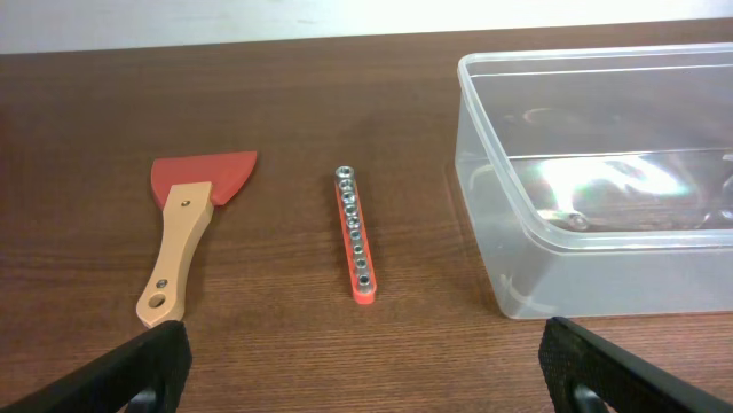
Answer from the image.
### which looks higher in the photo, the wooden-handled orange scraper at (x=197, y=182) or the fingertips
The wooden-handled orange scraper at (x=197, y=182) is higher in the photo.

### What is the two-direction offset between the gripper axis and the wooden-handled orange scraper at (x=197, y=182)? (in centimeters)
Move 14.6 centimeters left and 4.8 centimeters down.

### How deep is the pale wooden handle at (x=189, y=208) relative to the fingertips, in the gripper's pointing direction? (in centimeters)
Roughly 19.3 centimeters.

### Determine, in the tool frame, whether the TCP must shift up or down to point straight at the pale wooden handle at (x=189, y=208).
Go down.

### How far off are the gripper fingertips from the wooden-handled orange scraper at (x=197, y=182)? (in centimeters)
It's 27.0 centimeters.

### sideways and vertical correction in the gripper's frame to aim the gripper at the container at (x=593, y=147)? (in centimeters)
Shift 21.4 centimeters right and 3.1 centimeters down.

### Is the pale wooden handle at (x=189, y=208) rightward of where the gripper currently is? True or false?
false

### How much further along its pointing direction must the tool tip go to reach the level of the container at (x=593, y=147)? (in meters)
I'd say 0.270 meters.

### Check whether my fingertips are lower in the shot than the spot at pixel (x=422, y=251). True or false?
True.

